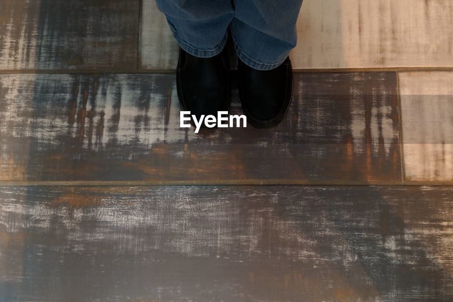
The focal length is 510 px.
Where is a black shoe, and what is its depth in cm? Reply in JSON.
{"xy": [265, 93], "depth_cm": 99.4}
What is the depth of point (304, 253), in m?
0.993
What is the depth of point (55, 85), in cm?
104.8
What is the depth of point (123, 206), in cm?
100.9
